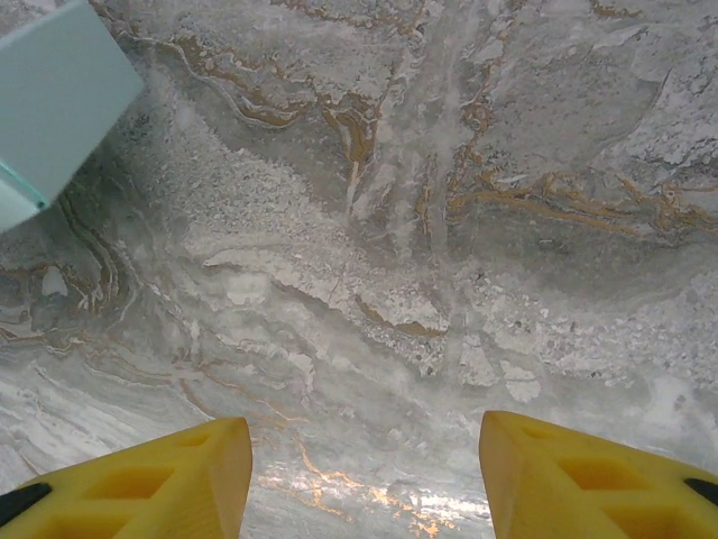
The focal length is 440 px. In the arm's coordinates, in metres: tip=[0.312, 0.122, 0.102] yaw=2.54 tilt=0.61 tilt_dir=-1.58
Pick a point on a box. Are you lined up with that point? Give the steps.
Box: pixel (51, 107)
Spot straight below the gripper: (443, 369)
Gap right in the image: about -0.125 m
Gap up in the image: about 0.100 m
Image right, in the arm's axes = (cos(yaw), sin(yaw)) = (cos(2.54), sin(2.54)) = (-0.824, 0.566)
Image up, in the arm's axes = (-sin(yaw), cos(yaw)) = (-0.566, -0.824)
Move = gap right * image right + gap up * image up = -0.125 * (-0.824, 0.566) + 0.100 * (-0.566, -0.824) = (0.046, -0.153) m
New position = tip + move = (0.312, 0.122) + (0.046, -0.153) = (0.358, -0.031) m
Length of the move = sqrt(0.046^2 + (-0.153)^2) = 0.160 m
Lined up (within 0.02 m)? 0.160 >= 0.02, so no
